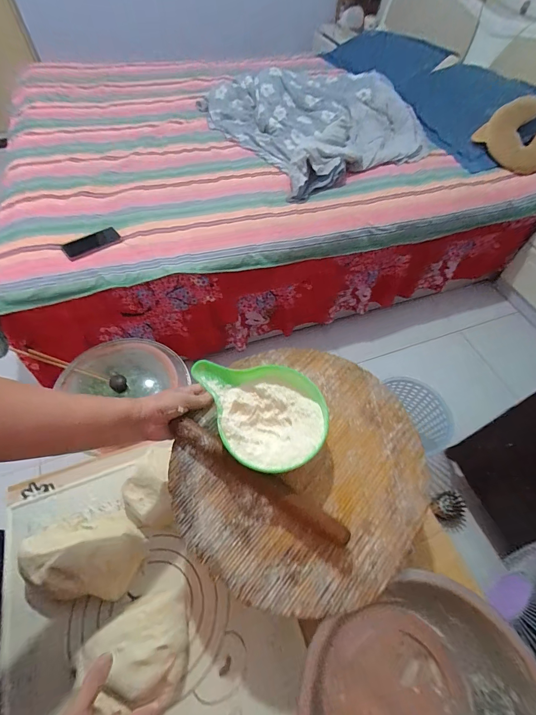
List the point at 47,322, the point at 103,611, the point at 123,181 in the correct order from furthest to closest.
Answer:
the point at 123,181 → the point at 47,322 → the point at 103,611

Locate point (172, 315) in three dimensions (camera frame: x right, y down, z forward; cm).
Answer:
(-32.4, -14.0, 112.2)

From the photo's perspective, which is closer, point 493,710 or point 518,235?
point 493,710

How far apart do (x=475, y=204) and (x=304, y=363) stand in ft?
3.768

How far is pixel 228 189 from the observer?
1202 mm

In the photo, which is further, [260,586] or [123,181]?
[123,181]

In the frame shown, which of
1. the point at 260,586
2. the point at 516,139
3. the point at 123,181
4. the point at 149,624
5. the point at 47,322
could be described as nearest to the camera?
the point at 260,586

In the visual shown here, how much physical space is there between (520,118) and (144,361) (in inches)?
67.69

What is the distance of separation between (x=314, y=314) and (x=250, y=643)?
1084mm

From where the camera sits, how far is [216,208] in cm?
111.8

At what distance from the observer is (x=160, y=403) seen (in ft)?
1.472

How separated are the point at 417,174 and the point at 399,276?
38.9 cm

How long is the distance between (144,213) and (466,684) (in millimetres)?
1352

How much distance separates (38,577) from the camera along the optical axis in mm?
459

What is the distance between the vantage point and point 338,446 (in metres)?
0.472

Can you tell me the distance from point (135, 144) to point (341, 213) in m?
0.856

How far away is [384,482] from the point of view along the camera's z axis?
17.64 inches

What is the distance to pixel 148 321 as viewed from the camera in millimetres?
1119

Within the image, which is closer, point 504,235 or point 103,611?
point 103,611

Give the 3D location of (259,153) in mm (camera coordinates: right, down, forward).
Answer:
(-32, -798, 1316)

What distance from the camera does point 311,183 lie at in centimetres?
117.0

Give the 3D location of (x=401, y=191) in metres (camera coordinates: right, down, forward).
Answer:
(0.492, -0.606, 1.208)

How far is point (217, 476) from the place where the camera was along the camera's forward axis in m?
0.452
